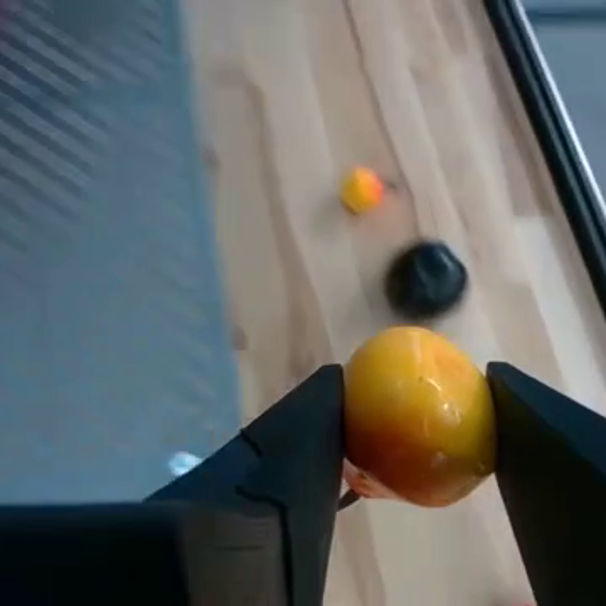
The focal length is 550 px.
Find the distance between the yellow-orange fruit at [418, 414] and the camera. About 9.0 centimeters
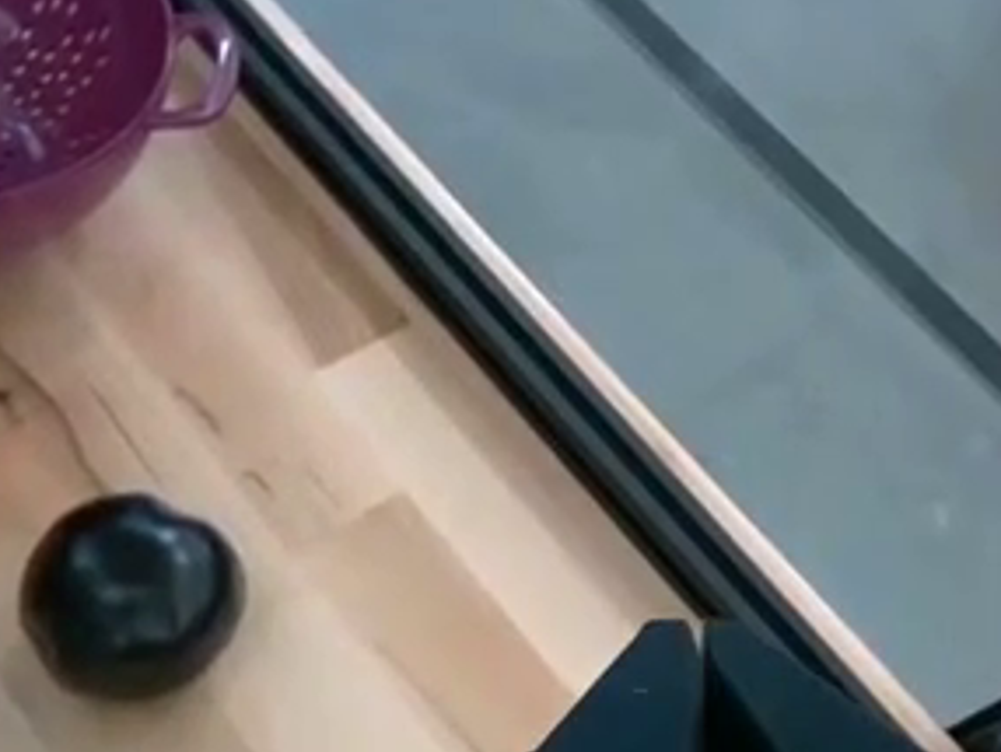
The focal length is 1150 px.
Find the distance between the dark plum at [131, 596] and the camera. About 30.0 centimeters
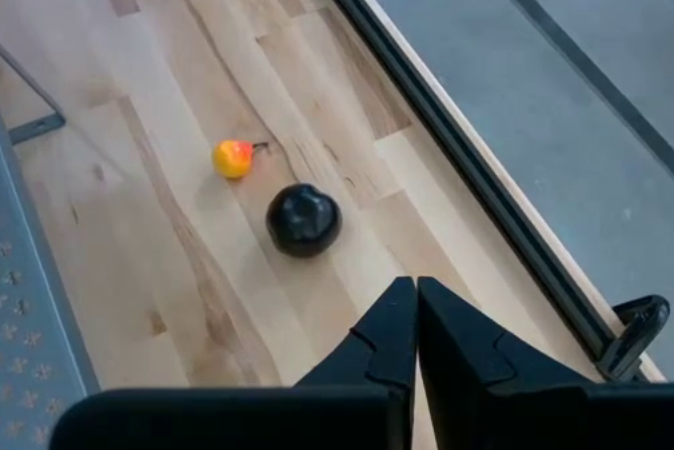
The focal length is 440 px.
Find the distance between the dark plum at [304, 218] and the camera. About 32.4 centimeters
